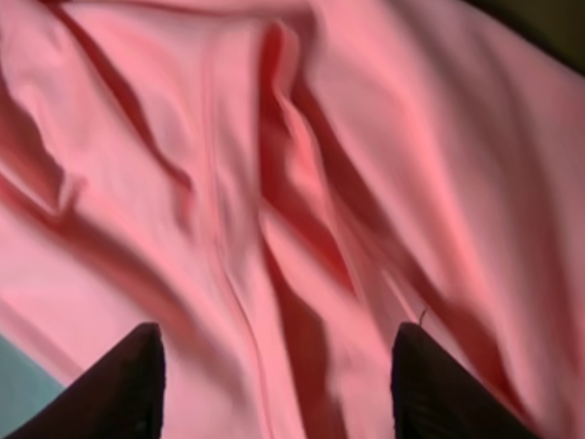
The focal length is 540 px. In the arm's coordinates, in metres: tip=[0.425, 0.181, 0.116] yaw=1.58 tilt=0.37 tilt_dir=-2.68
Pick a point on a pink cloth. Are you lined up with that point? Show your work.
Pink cloth: at (136, 81)
Going straight down, the gripper lands at: (329, 230)
Gap right in the image ~ -0.081 m
Gap up in the image ~ 0.058 m
Image right, in the arm's axes = (cos(yaw), sin(yaw)) = (cos(1.58), sin(1.58)) = (-0.009, 1.000)
Image up, in the arm's axes = (-sin(yaw), cos(yaw)) = (-1.000, -0.009)
Move = gap right * image right + gap up * image up = -0.081 * (-0.009, 1.000) + 0.058 * (-1.000, -0.009) = (-0.057, -0.082) m
Goal = tip + move = (0.425, 0.181) + (-0.057, -0.082) = (0.368, 0.099) m
Distance to move = sqrt((-0.057)**2 + (-0.082)**2) = 0.100 m
Lined up (within 0.02 m)? 0.100 >= 0.02, so no
